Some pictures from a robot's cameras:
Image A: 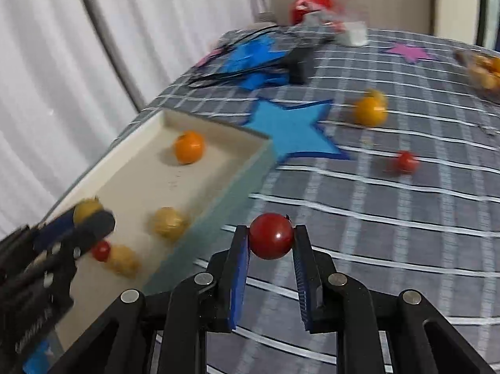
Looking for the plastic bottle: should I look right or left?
Right
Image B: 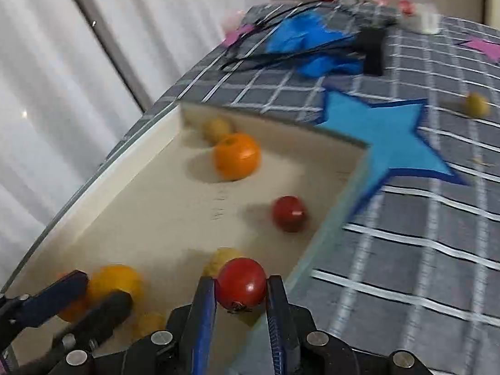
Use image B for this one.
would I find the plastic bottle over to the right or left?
Right
